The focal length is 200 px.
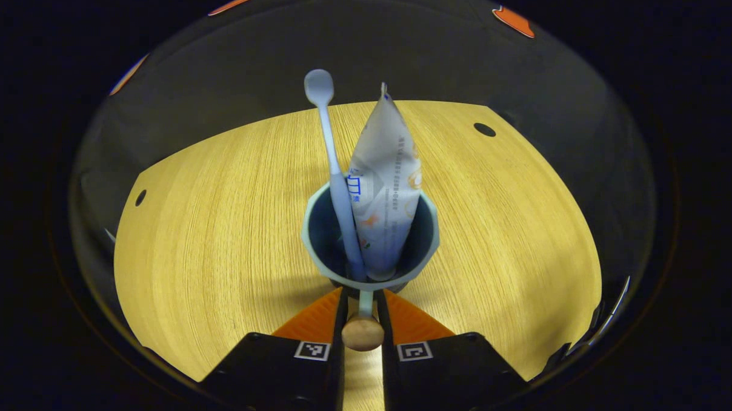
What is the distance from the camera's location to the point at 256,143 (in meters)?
0.388

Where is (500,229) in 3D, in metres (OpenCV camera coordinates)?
(0.228, 0.044, 0.270)

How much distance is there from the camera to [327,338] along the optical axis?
0.226 feet

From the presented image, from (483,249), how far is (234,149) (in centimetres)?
57.5

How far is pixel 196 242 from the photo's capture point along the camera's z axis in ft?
0.838

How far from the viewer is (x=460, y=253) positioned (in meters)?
0.250

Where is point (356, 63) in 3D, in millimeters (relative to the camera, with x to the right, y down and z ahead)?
(-17, -352, 312)

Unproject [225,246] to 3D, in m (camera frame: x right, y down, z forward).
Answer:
(-0.234, 0.077, 0.254)

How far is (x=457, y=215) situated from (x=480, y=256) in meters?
0.085

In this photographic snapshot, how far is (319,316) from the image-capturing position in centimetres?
8.8

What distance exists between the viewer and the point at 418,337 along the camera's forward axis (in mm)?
68

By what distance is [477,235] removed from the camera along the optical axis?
0.266m

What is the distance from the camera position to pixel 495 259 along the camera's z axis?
24.2 centimetres

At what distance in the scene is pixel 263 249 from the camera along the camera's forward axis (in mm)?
253
